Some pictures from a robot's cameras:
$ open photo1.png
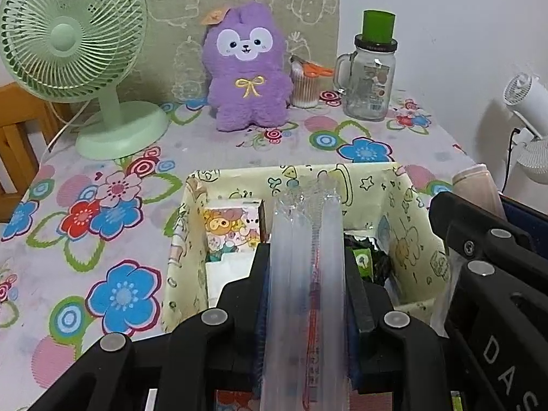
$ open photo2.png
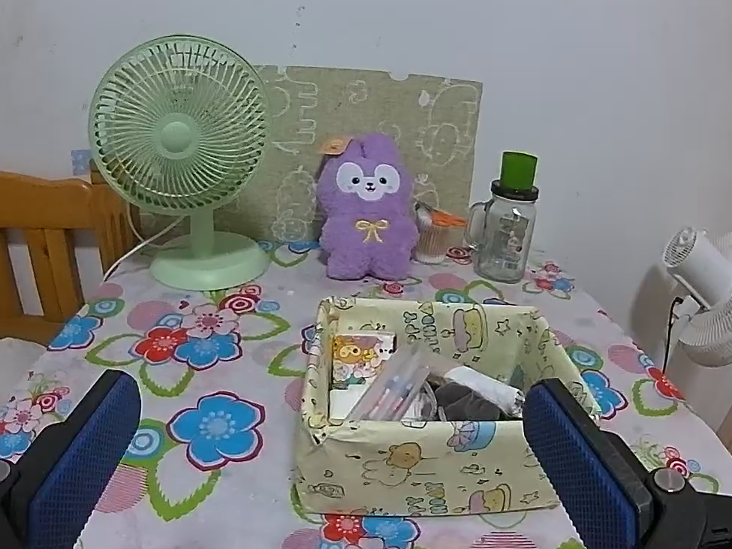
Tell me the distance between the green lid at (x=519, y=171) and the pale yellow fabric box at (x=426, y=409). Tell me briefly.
About 41.9cm.
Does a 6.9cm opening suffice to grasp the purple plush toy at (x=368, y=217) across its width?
no
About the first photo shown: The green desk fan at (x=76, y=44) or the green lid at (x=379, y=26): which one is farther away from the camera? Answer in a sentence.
The green lid is deeper.
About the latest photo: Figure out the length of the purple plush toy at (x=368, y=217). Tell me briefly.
21.7cm, roughly.
